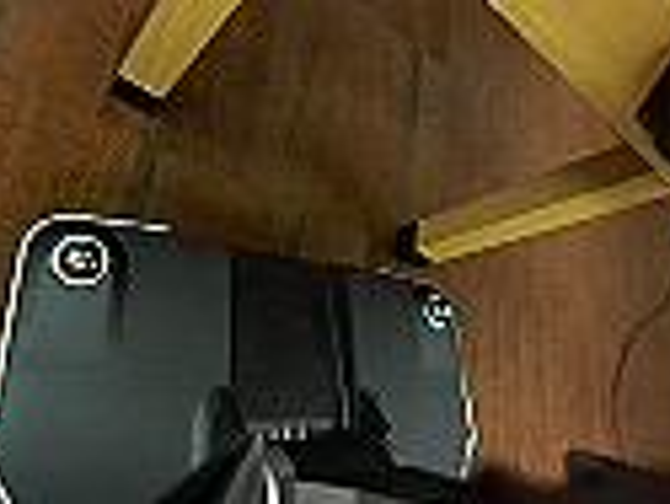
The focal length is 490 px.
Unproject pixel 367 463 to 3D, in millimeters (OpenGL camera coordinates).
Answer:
(36, -234, -536)

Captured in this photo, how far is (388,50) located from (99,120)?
2.694ft

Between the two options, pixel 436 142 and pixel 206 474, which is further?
pixel 436 142

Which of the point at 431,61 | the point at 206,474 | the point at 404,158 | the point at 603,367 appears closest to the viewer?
the point at 206,474

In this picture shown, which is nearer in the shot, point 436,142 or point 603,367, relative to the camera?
point 436,142

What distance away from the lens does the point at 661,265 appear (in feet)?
6.882

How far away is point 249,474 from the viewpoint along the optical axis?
0.107 m

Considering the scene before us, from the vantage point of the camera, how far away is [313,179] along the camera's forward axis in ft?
3.567

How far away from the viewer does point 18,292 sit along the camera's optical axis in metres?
0.470

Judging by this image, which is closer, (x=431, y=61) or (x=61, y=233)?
(x=61, y=233)

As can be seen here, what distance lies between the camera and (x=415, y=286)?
0.799 metres

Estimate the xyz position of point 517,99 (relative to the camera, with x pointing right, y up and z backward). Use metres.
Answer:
(0.622, 0.523, -1.664)

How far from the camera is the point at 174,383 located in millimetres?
530

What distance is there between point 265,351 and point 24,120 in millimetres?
536

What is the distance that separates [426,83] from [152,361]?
115.9cm

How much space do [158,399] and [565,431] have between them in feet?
4.416

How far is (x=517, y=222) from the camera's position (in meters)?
0.942

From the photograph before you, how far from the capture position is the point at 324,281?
0.717 meters

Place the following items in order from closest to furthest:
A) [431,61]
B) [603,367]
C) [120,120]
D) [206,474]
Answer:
[206,474] < [120,120] < [431,61] < [603,367]

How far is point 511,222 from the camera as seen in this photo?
946 millimetres

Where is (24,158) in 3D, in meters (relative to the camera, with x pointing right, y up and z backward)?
(-0.480, 0.145, -0.749)

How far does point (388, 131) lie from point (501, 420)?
0.831 m

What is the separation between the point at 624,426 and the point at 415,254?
1093 mm
